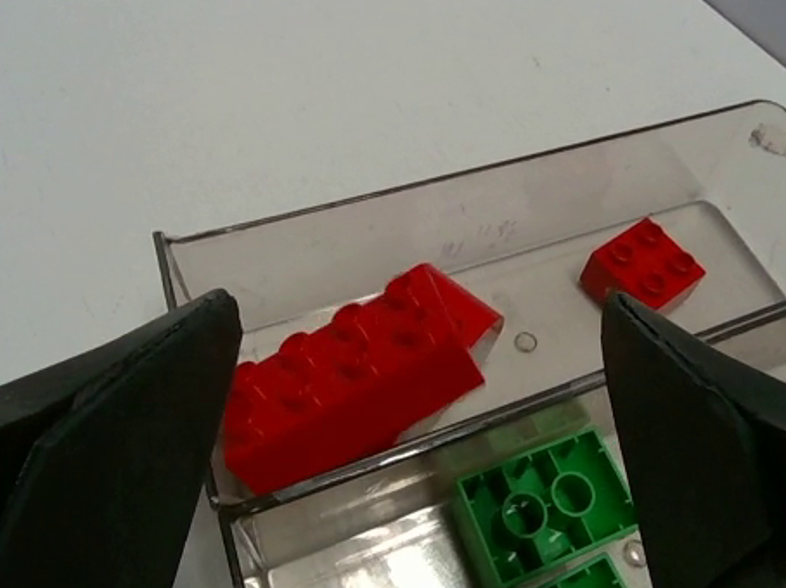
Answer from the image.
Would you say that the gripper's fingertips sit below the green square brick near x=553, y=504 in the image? no
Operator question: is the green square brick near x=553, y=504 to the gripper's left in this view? no
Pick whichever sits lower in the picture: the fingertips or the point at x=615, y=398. the point at x=615, y=398
